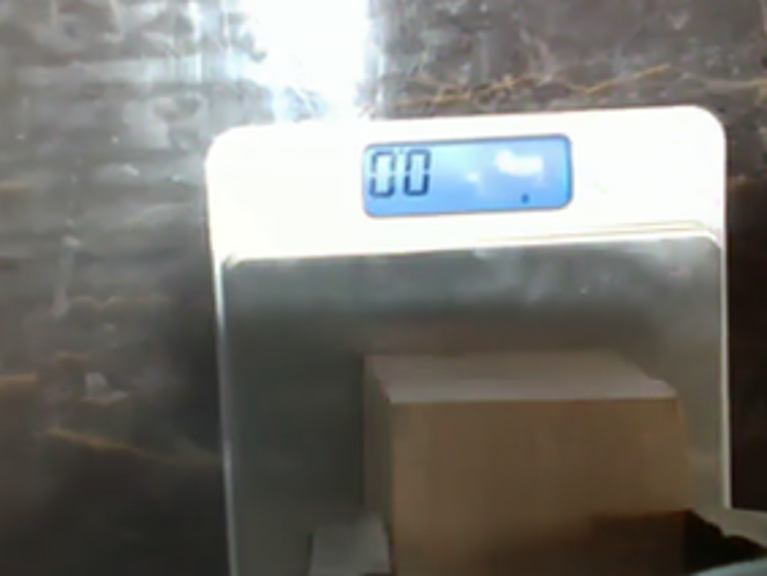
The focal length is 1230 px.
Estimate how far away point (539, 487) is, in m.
0.185
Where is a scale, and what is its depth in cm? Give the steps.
Position in the image: (499, 232)
Endpoints: (218, 363), (725, 332)
Apparent size = sqrt((725 - 218)^2 + (363 - 332)^2) = 508 px
Physical size ≈ 10.6 cm
Depth = focal length * physical size / apparent size = 1230 * 10.6 / 508 = 25.7 cm
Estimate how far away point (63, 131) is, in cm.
25.5
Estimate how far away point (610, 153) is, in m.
0.254
